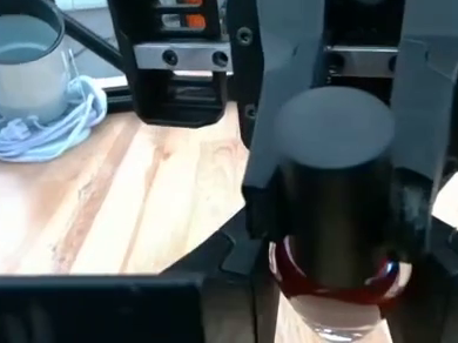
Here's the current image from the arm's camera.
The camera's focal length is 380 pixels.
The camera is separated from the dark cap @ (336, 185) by 6 centimeters.
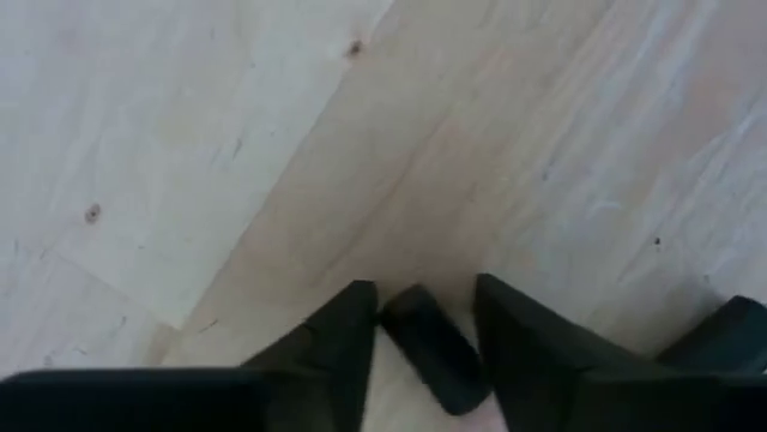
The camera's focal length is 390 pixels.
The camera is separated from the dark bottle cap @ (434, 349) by 9 centimeters.
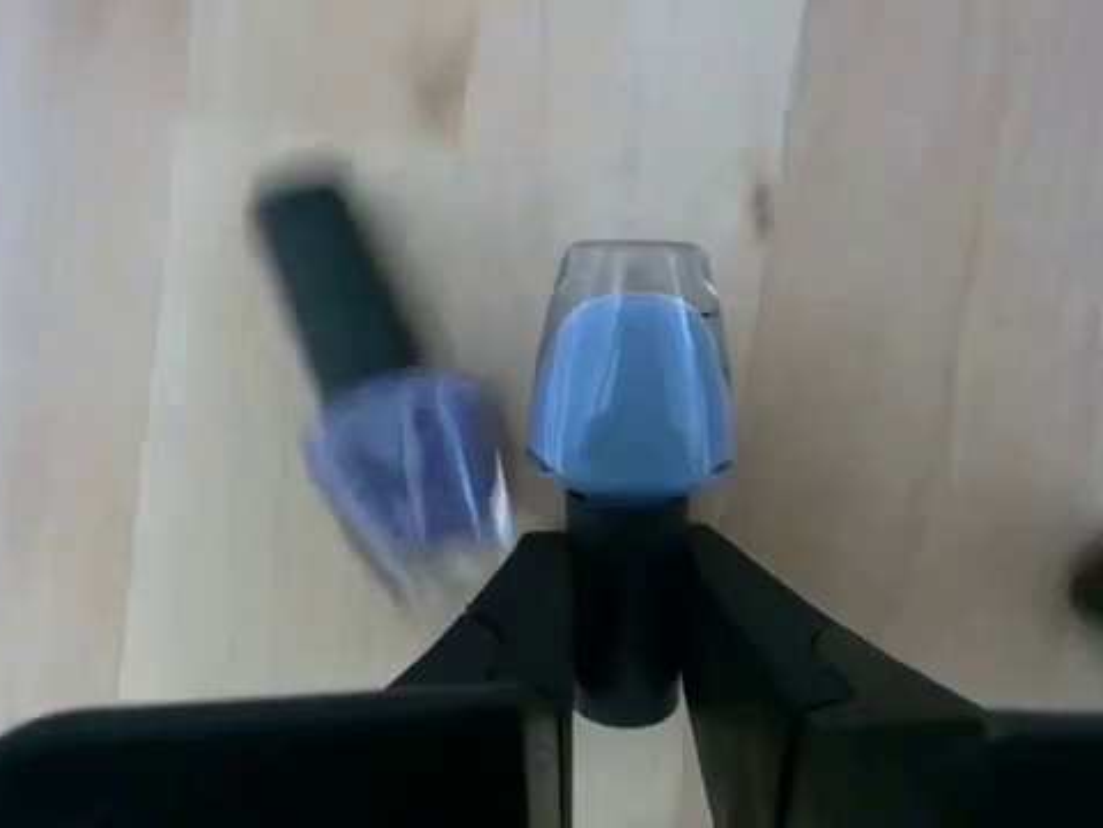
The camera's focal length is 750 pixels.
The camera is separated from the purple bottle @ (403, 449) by 10 centimeters.
